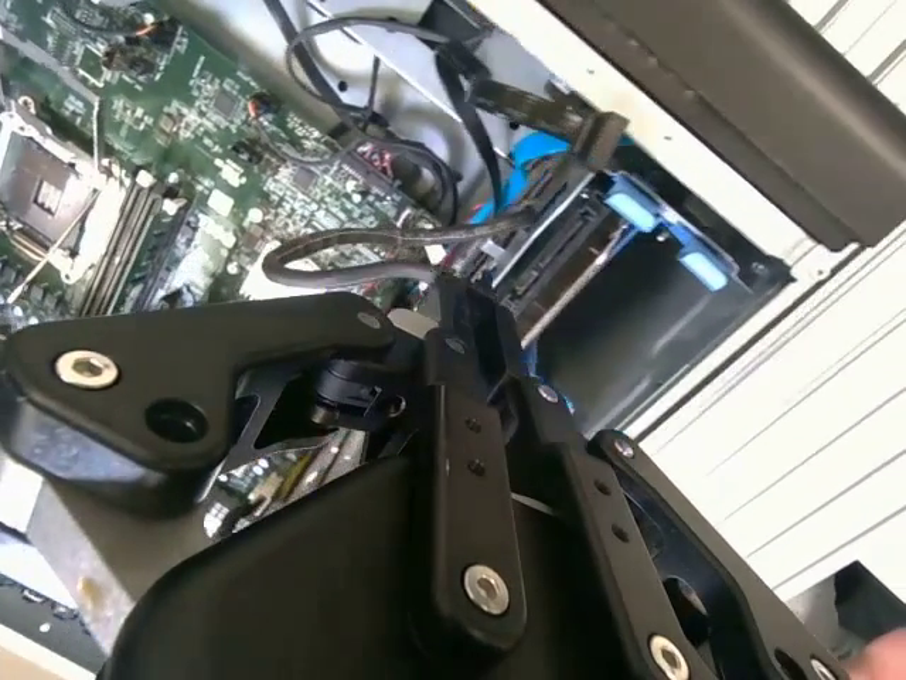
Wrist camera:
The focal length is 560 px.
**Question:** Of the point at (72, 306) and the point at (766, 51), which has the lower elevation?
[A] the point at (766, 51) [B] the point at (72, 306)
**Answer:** B

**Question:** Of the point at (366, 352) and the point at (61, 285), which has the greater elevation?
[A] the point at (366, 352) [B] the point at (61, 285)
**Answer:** A

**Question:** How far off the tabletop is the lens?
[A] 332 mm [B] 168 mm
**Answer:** A

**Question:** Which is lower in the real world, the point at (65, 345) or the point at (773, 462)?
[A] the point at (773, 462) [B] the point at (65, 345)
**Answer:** A

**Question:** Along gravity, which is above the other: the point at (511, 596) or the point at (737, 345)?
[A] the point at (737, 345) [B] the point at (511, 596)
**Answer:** B

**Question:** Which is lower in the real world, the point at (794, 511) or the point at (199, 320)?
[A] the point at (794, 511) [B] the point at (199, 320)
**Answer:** A

